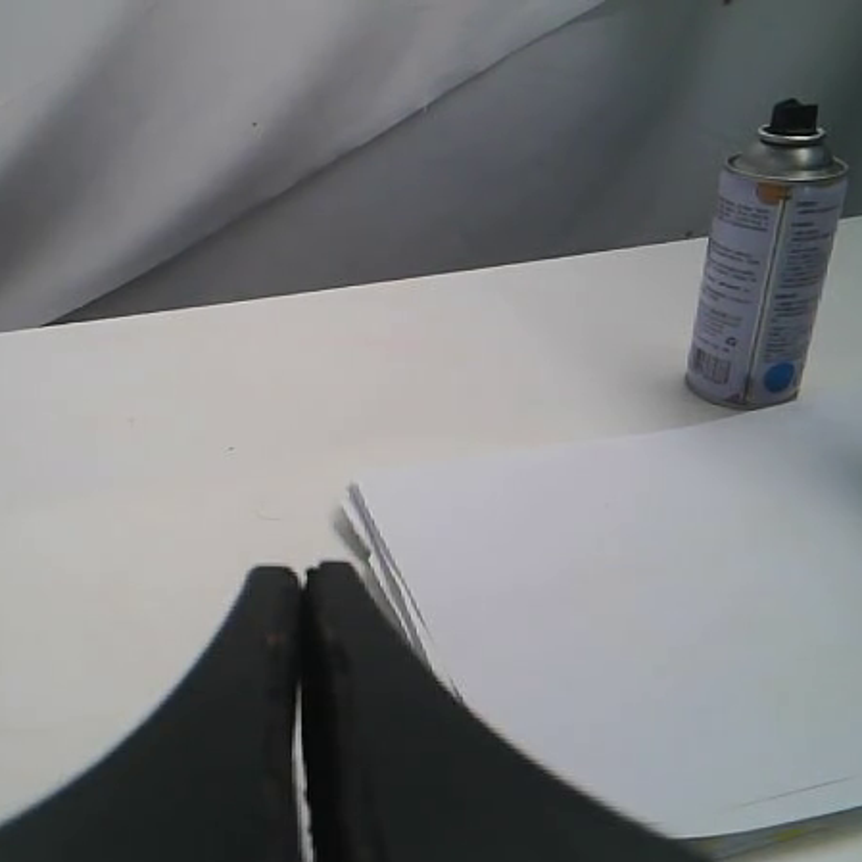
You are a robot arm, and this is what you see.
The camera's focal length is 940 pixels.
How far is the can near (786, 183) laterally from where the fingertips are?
Should be 9.5in right.
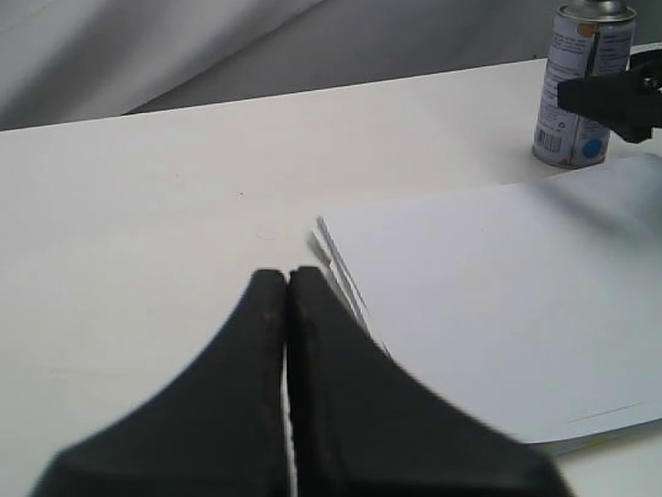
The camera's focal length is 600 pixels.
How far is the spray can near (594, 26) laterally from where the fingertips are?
Should be 9.4in right.
